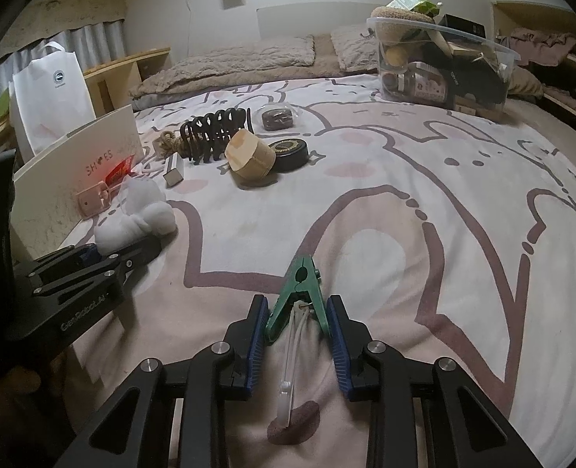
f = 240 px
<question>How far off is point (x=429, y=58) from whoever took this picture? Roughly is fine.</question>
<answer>35 centimetres</answer>
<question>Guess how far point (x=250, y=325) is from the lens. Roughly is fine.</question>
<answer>9 centimetres</answer>
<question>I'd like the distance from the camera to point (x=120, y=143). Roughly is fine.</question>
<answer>33 centimetres</answer>
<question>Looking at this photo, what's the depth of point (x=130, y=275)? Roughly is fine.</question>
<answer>15 centimetres</answer>
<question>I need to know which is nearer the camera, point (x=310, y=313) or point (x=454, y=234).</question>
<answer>point (x=310, y=313)</answer>
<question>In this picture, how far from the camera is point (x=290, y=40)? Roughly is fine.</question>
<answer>83 centimetres</answer>
